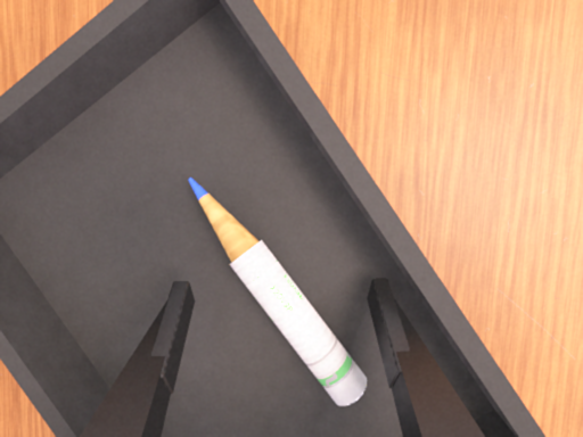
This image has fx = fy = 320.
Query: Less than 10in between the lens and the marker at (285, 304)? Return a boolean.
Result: true
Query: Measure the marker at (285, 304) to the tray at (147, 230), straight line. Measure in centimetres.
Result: 7.1cm
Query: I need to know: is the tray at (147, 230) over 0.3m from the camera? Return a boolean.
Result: false
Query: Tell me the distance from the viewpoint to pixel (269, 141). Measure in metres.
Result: 0.137m
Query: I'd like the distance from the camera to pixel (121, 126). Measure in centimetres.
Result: 14.2cm
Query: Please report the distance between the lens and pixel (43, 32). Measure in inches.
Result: 5.7in
